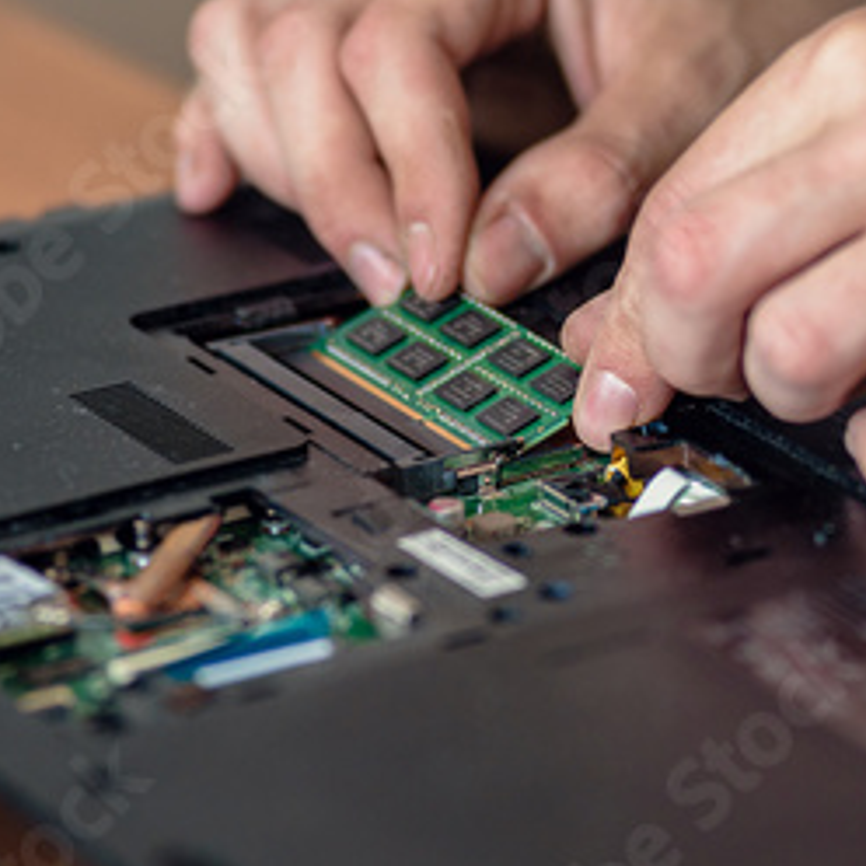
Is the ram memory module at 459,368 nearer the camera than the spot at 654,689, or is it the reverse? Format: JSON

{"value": "spot at 654,689"}

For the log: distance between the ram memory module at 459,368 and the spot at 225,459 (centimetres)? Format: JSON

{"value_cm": 6.4}

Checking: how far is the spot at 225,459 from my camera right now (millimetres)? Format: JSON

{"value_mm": 687}

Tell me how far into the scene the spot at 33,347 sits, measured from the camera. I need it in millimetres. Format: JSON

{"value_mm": 726}

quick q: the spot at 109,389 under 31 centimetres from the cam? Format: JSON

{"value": false}

